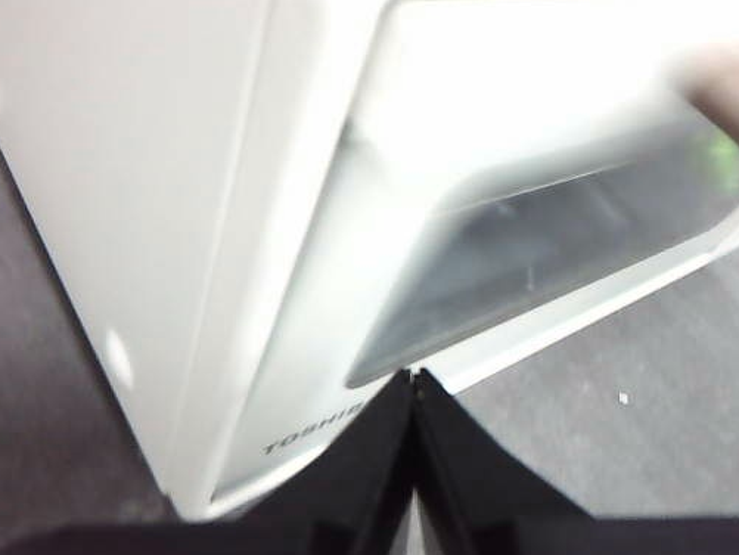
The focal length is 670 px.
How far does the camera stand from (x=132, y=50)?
124 mm

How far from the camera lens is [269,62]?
0.089 meters

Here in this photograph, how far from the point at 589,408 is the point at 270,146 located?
0.257 m

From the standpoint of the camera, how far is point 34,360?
0.839ft

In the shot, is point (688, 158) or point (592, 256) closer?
point (688, 158)

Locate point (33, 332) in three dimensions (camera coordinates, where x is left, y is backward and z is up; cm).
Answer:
(12.6, -26.2, -2.1)

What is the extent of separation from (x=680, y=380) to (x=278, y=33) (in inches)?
12.48

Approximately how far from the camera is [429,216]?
5.15 inches

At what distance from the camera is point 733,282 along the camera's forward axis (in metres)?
0.408

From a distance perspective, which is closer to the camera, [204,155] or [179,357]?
[204,155]

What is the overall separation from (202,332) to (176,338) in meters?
0.017

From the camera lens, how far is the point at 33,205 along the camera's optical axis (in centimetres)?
24.1

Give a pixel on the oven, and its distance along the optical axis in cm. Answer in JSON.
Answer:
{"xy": [121, 123], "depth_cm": 13.9}

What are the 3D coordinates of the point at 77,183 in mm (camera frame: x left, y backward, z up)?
(76, -181, 25)

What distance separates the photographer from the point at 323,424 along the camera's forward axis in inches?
8.05

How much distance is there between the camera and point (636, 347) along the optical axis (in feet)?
1.129

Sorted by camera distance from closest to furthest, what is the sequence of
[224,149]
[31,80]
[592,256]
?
[224,149] → [31,80] → [592,256]
